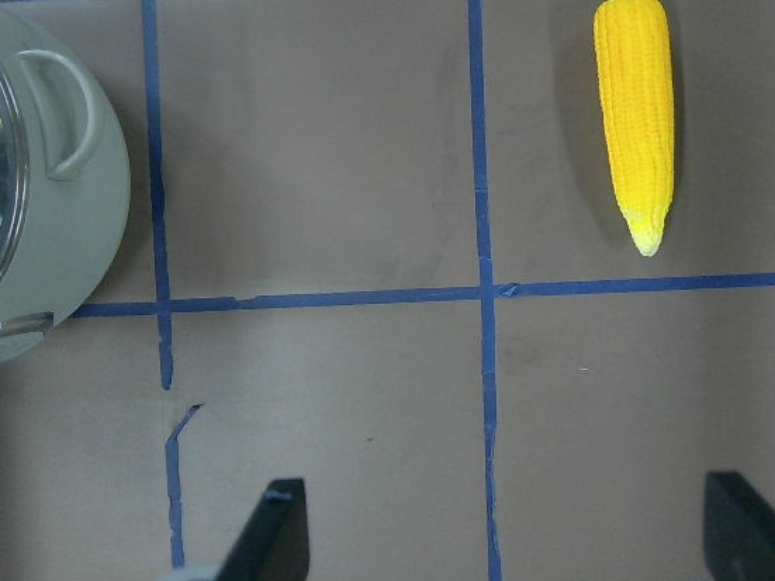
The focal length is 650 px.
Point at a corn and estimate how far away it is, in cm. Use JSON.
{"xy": [629, 21], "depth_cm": 44.1}
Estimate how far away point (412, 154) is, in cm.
48.7
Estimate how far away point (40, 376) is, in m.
0.493
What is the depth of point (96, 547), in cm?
50.0
